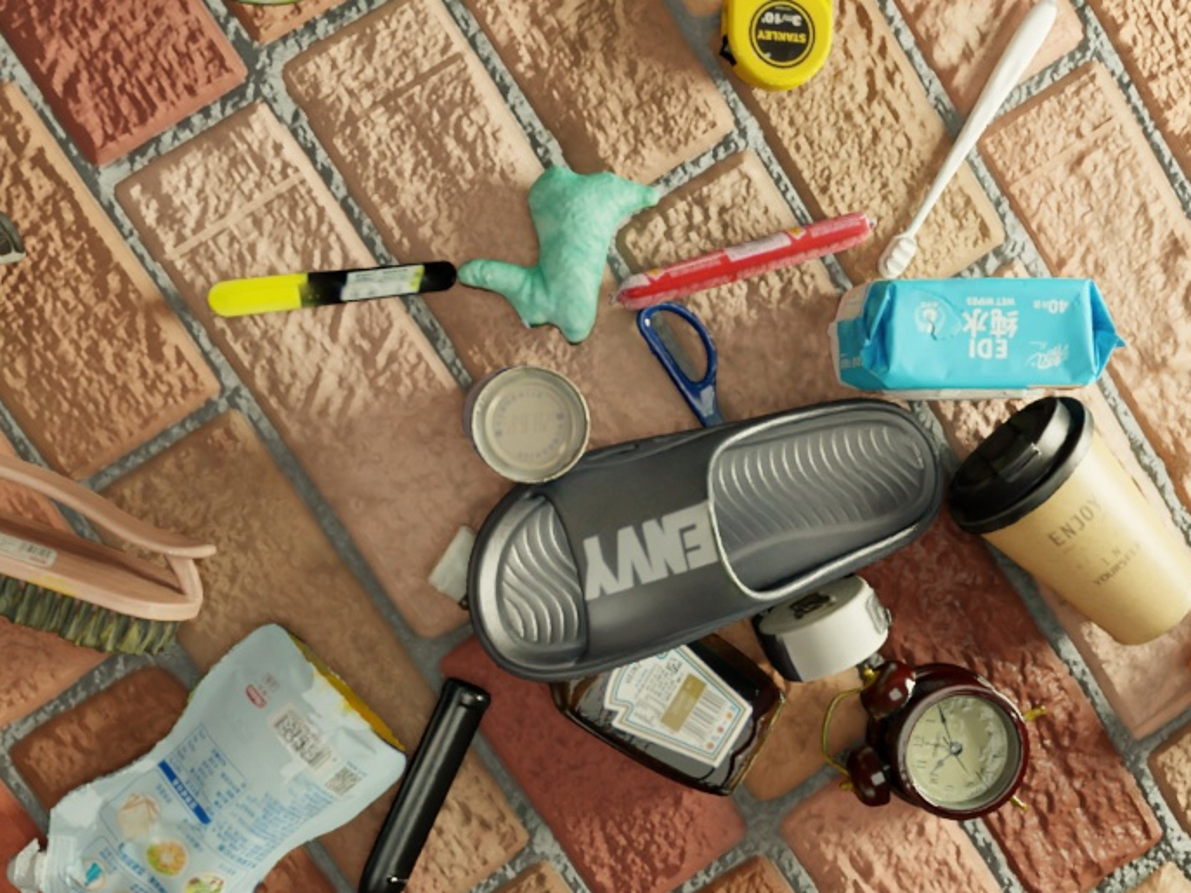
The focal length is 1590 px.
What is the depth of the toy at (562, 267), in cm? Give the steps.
Edge pixels: (607, 172), (527, 326)
Physical size ≈ 9.0 cm
Size in the image = √((607 − 527)² + (326 − 172)²) = 174 px
Depth = focal length × physical size ÷ size in the image = 1590 × 9.0 ÷ 174 = 82.2 cm
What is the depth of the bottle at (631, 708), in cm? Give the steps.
Edge pixels: (430, 575), (764, 742)
Physical size ≈ 19.5 cm
Size in the image = √((764 − 430)² + (742 − 575)²) = 373 px
Depth = focal length × physical size ÷ size in the image = 1590 × 19.5 ÷ 373 = 83.1 cm
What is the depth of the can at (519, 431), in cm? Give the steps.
Edge pixels: (464, 424), (590, 424)
Physical size ≈ 6.1 cm
Size in the image = 590 − 464 = 126 px
Depth = focal length × physical size ÷ size in the image = 1590 × 6.1 ÷ 126 = 77.0 cm
